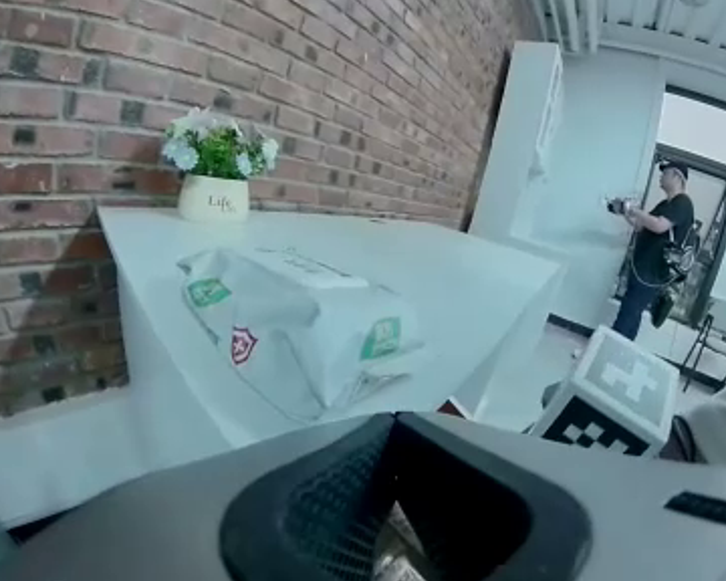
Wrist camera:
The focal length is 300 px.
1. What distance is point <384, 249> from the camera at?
60 cm.
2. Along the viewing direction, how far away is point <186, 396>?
16 cm.
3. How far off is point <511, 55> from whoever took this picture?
144 cm.
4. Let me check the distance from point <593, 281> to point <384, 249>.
251 cm.
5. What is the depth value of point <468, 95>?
124 cm.
